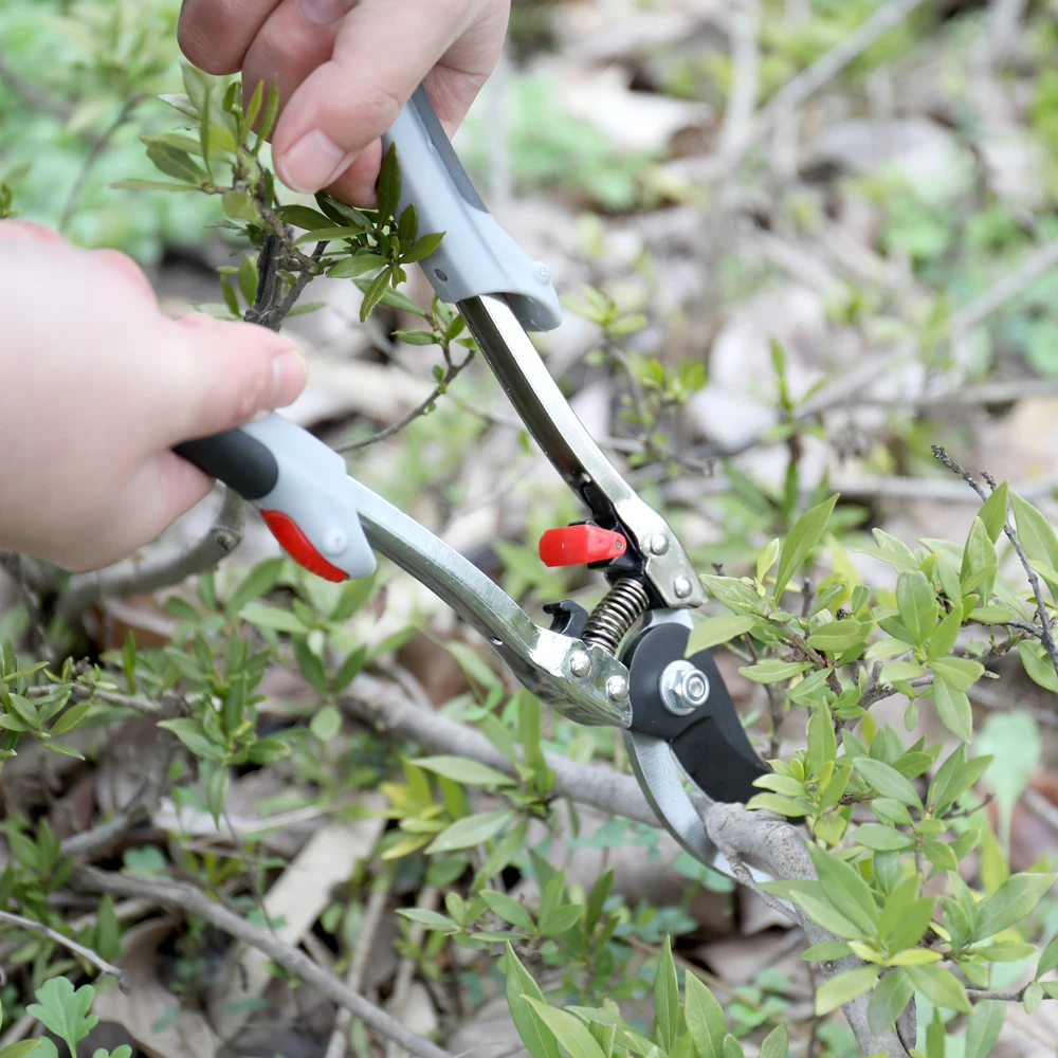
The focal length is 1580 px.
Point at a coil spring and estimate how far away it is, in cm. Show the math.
Position in the image: (616, 615)
Endpoints: (593, 644), (639, 583)
Size in the image = √((639 - 593)² + (644 - 583)²) = 76 px
Real size ≈ 1.8 cm
Depth = focal length × real size / size in the image = 1580 × 1.8 / 76 = 37.4 cm
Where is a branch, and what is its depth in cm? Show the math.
Position in the image: (475, 746)
Endpoints: (348, 695), (656, 816)
Size in the image = √((656 - 348)² + (816 - 695)²) = 331 px
Real size ≈ 9.1 cm
Depth = focal length × real size / size in the image = 1580 × 9.1 / 331 = 43.4 cm
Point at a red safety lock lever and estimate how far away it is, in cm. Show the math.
Position in the image: (581, 545)
Endpoints: (540, 548), (627, 542)
Size in the image = √((627 - 540)² + (548 - 542)²) = 87 px
Real size ≈ 2.0 cm
Depth = focal length × real size / size in the image = 1580 × 2.0 / 87 = 36.3 cm
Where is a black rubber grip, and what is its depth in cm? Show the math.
Position in the image: (445, 148)
Endpoints: (415, 90), (481, 212)
Size in the image = √((481 - 415)² + (212 - 90)²) = 139 px
Real size ≈ 3.1 cm
Depth = focal length × real size / size in the image = 1580 × 3.1 / 139 = 35.2 cm
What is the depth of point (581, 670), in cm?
35.4
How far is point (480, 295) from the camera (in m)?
0.358
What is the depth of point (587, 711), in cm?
35.9
